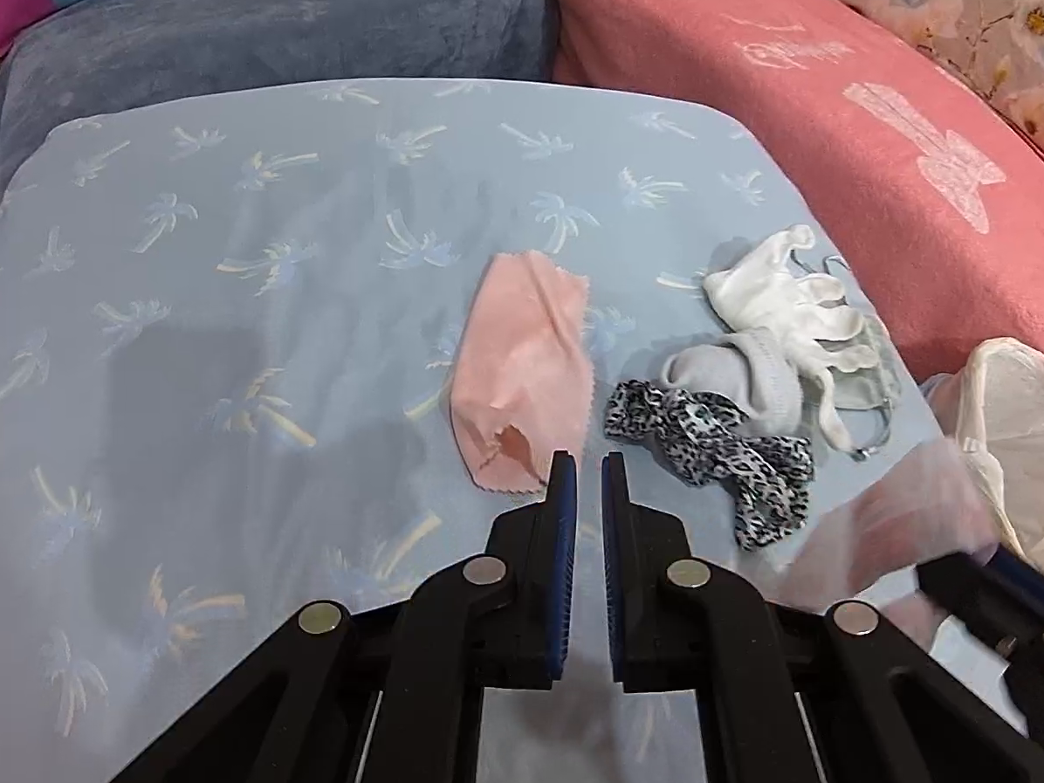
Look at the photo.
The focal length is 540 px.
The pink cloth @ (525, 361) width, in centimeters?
Something like 6.7 cm.
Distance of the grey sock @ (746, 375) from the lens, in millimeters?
It's 234 mm away.
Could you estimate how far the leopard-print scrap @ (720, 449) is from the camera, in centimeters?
The depth is 22.4 cm.
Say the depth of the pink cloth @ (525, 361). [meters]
0.245 m or so.
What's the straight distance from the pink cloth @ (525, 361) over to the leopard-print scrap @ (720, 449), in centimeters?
Roughly 9.6 cm in a straight line.
